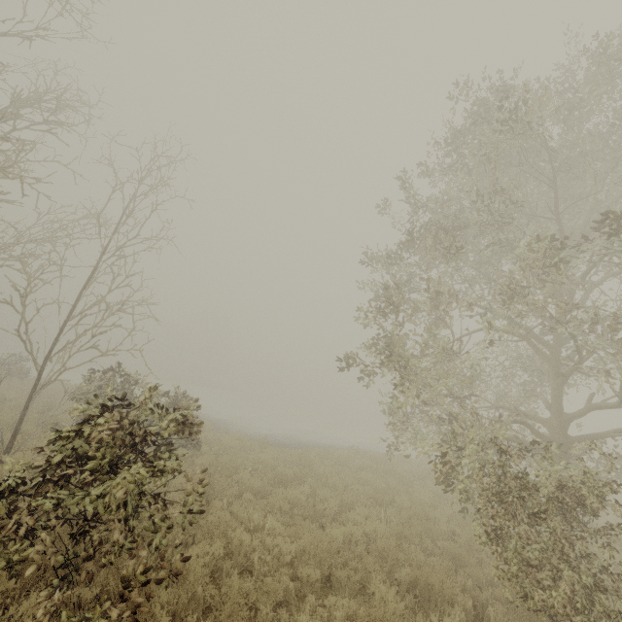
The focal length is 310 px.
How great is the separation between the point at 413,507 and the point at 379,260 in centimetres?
798

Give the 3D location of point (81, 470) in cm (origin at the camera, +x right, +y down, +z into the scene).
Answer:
(-305, 212, 412)

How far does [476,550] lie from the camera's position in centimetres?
822

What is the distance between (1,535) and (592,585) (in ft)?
26.7

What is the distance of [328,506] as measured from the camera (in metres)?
8.56

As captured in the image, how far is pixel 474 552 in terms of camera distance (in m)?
7.46

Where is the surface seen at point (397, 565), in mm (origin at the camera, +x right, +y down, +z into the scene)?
(1682, 4916, 6016)

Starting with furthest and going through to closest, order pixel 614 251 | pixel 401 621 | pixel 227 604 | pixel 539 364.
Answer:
pixel 539 364, pixel 614 251, pixel 401 621, pixel 227 604

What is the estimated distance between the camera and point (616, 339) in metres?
7.00

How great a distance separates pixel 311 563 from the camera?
18.1 feet

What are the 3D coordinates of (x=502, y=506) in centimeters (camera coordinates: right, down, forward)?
(341, 348, 552)

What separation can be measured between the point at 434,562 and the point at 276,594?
3.58 meters

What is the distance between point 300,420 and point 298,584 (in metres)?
29.7

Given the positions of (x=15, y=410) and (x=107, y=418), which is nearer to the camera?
(x=107, y=418)

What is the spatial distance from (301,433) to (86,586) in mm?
19898

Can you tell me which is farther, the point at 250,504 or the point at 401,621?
the point at 250,504

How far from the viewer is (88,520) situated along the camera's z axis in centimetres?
395

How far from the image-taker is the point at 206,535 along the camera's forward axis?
572 cm

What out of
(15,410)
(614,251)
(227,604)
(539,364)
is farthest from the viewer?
(15,410)

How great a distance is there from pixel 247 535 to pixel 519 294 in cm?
777

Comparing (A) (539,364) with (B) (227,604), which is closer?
(B) (227,604)
